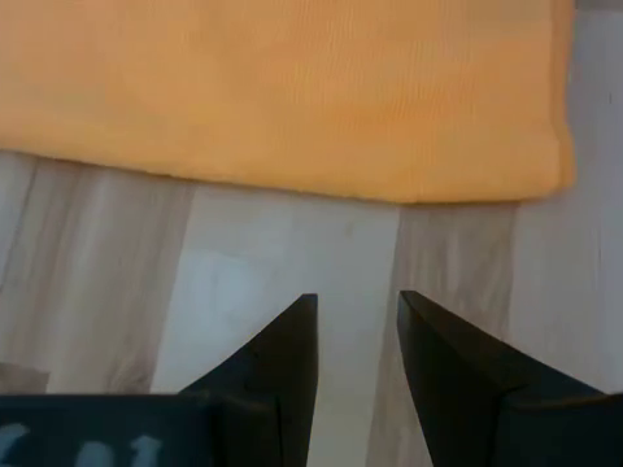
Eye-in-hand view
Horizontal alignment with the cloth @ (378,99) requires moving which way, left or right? right
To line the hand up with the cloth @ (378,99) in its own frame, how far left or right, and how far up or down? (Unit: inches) right by 0.6 / up by 2.0
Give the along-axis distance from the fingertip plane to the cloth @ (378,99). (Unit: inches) 3.8
